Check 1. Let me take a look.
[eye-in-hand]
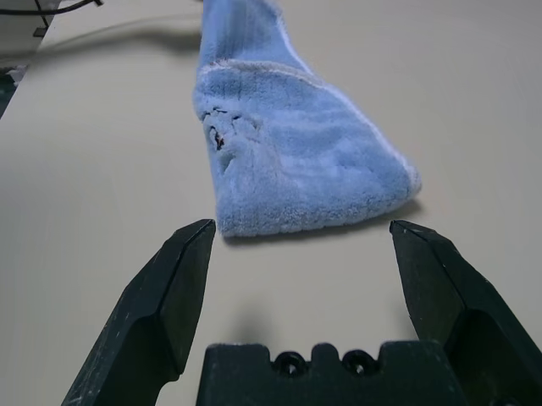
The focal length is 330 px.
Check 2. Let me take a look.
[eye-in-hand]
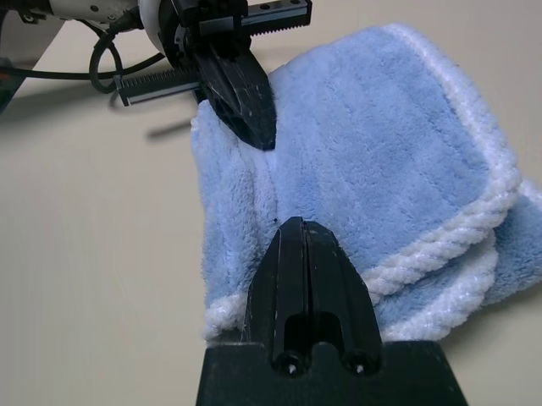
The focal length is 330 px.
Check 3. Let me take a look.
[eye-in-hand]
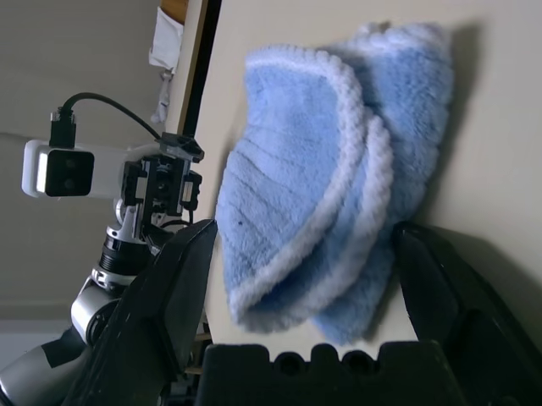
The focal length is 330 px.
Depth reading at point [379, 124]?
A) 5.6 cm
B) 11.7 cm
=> B
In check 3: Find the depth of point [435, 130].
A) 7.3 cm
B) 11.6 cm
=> B
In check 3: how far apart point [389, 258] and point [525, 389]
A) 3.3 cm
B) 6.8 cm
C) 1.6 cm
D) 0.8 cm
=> B
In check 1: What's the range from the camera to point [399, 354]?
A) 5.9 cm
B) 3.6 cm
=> A
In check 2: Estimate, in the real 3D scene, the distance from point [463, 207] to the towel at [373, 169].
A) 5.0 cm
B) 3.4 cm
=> B
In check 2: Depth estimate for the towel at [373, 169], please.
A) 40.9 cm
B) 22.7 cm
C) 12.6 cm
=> C
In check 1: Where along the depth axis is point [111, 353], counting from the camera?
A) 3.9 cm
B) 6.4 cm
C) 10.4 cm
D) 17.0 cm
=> B
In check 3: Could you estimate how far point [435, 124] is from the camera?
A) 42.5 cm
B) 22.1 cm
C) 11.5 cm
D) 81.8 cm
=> C
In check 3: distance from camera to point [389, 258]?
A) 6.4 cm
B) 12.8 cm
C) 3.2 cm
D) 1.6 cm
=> B
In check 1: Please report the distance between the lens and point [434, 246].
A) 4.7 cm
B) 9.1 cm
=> B
